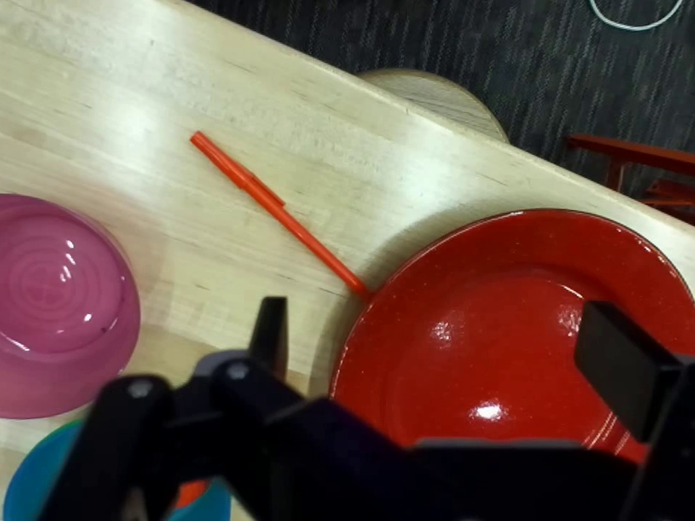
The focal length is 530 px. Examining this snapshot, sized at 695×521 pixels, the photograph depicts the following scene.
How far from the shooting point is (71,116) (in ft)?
0.941

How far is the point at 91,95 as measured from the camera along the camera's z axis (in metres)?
0.286

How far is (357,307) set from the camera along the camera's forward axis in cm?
33.8

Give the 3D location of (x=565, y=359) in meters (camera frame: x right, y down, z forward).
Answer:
(0.148, 0.068, 0.365)

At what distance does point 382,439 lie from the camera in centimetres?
8.7

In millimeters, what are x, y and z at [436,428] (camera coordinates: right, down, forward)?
(61, 115, 365)

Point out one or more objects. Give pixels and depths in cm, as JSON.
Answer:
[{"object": "red plate", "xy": [510, 250], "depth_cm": 32.4}]

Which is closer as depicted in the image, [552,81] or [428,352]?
[428,352]

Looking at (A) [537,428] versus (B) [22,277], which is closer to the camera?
(B) [22,277]

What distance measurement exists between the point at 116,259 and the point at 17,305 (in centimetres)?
6.3

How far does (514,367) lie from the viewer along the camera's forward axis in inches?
14.22

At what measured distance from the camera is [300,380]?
1.128ft

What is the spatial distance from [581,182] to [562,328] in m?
0.097

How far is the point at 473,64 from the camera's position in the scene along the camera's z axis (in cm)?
126.6

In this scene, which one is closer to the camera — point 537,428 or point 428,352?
point 428,352

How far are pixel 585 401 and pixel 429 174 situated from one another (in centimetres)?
19.7

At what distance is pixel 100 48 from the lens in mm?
281

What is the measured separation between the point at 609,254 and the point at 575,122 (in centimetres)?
113.3
